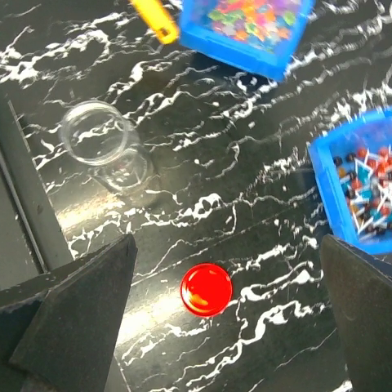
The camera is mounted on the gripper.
How much distance lies between the lid near column 205, row 288 and the jar near column 94, row 136, point to point?
22.3 cm.
What depth does the camera see the lid near column 205, row 288 at?
40.3 cm.
will need to grip the lid near column 205, row 288, how wide is it
6.7 cm.
